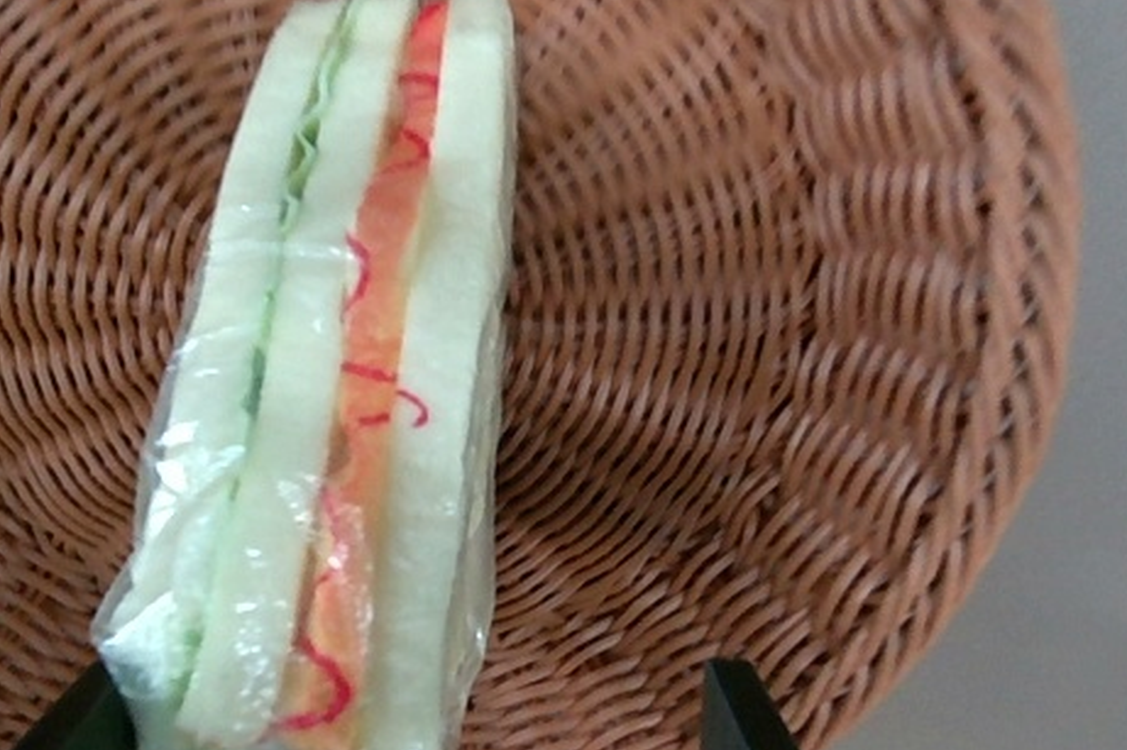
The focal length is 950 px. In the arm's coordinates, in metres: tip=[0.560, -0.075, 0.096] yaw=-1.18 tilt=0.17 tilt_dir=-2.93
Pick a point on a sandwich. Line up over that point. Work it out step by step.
Sandwich: pixel (338, 436)
Going straight down, the gripper lands at: (432, 675)
Offset right in the image ≈ -0.013 m
Offset up in the image ≈ 0.047 m
Image right, in the arm's axes = (cos(yaw), sin(yaw)) = (cos(-1.18), sin(-1.18)) = (0.381, -0.925)
Image up, in the arm's axes = (-sin(yaw), cos(yaw)) = (0.925, 0.381)
Move = offset right × image right + offset up × image up = -0.013 × (0.381, -0.925) + 0.047 × (0.925, 0.381) = (0.039, 0.030) m
New position = tip + move = (0.560, -0.075) + (0.039, 0.030) = (0.599, -0.045) m
Length of the move = √(0.039² + 0.030²) = 0.049 m
Lined up before the move (within 0.02 m)? 0.049 ≥ 0.02, so no
